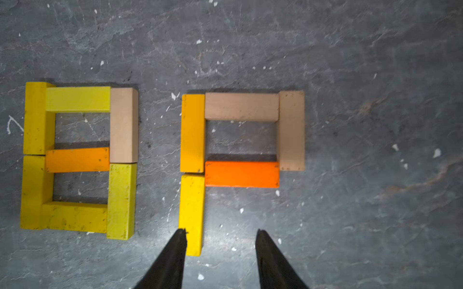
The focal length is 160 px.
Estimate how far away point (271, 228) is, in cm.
20.9
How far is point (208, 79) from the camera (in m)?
0.215
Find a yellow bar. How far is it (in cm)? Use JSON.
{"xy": [66, 99], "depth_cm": 21.0}
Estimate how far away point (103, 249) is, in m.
0.222
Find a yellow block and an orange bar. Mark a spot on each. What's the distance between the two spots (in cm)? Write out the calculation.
Yellow block: at (193, 121), depth ≈ 20.1 cm
Orange bar: at (225, 174), depth ≈ 20.1 cm
Offset across the image ≈ 7.3 cm
Depth offset = 20.1 − 20.1 = 0.0 cm
Distance = √(offset across the image² + depth offset²) = √(7.3² + 0.0²) = 7.3 cm
